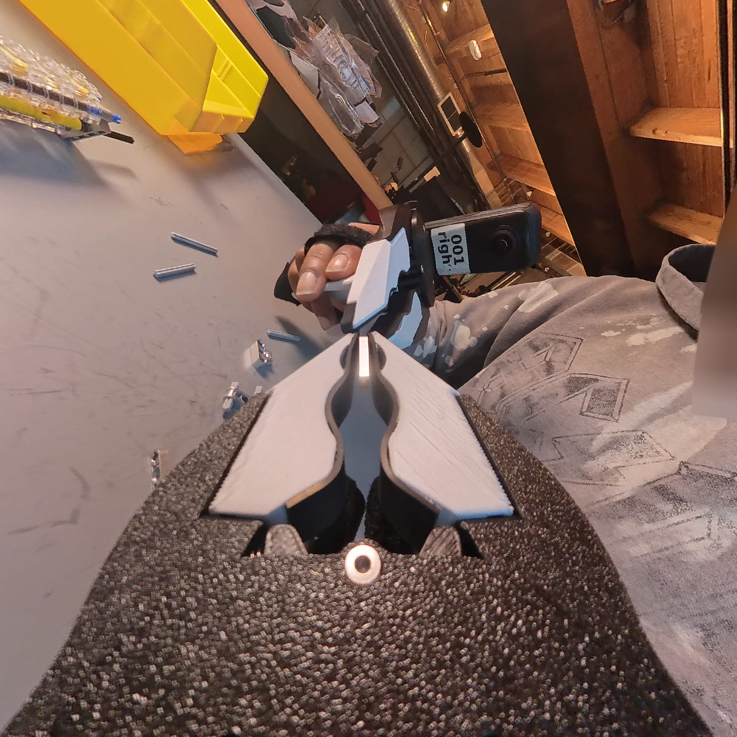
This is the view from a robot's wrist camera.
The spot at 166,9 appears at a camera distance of 25.4 centimeters.
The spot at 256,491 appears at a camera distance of 6.8 centimeters.
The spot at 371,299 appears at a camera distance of 15.2 centimeters.
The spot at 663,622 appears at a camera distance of 17.2 centimeters.
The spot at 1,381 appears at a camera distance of 11.3 centimeters.
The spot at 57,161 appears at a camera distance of 19.3 centimeters.
